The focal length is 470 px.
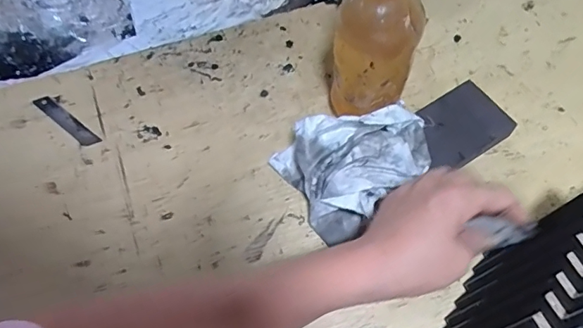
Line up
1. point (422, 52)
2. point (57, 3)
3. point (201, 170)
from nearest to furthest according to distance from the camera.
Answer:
point (201, 170) < point (422, 52) < point (57, 3)

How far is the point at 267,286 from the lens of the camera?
0.303 meters

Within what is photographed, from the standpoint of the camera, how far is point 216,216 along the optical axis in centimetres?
46.4

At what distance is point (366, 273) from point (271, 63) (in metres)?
0.310

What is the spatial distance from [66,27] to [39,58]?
54 mm

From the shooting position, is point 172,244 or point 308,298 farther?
point 172,244

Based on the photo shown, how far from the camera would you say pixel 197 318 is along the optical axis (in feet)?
0.976

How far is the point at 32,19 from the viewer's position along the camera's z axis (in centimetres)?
61.3

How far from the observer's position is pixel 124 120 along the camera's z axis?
1.715ft

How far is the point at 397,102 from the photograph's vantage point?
447mm

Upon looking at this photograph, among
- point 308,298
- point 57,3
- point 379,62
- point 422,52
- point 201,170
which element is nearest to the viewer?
point 308,298

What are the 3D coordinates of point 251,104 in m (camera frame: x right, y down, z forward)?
(-0.044, -0.066, 0.525)

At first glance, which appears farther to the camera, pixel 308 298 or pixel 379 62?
pixel 379 62

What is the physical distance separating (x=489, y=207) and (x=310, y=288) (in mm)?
137

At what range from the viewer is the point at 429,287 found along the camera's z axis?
0.318m

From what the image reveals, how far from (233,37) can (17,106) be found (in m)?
0.261

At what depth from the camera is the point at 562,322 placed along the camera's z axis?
30.5cm

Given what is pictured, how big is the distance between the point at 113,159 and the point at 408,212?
32.8 centimetres

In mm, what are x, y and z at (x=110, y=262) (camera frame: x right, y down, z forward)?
(-174, 95, 453)

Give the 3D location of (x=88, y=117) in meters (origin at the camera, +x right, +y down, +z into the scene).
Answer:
(-0.229, -0.053, 0.534)

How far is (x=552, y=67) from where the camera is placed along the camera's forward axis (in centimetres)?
52.1

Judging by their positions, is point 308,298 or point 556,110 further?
point 556,110

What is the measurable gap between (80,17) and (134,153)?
231mm
